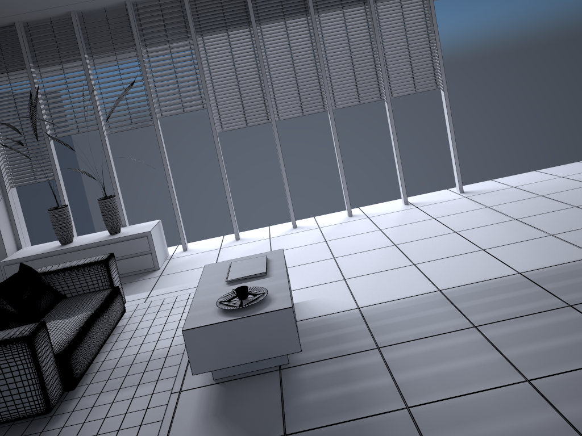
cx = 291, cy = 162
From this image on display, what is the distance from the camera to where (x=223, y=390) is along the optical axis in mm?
2883

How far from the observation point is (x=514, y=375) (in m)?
2.50

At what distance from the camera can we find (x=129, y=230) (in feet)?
19.1

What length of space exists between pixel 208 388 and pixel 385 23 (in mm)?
4708

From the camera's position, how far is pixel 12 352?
2.82 metres

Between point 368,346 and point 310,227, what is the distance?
3084 millimetres

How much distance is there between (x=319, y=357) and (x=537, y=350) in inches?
47.8

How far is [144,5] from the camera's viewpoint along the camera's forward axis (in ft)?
19.5

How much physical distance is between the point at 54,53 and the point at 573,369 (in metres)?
5.92

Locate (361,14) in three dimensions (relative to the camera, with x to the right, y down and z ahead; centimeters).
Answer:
(87, -181, 612)

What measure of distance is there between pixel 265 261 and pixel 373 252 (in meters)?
1.40

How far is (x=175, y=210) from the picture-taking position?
20.0 feet

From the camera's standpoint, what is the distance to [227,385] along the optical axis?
2929mm

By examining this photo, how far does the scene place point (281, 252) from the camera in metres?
3.97

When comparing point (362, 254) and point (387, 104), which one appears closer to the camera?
point (362, 254)

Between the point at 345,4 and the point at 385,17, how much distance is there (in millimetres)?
515

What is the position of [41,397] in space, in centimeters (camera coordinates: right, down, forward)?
(-143, 134, 286)

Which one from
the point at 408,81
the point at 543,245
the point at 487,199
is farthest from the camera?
the point at 408,81

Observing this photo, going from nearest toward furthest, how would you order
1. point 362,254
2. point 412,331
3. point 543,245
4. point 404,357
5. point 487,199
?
point 404,357 → point 412,331 → point 543,245 → point 362,254 → point 487,199

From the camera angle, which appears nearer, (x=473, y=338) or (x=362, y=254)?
(x=473, y=338)

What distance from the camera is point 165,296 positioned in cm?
468

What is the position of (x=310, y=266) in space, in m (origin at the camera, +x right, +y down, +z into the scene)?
(0.18, 0.98, 4.70)

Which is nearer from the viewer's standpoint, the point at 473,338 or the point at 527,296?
the point at 473,338
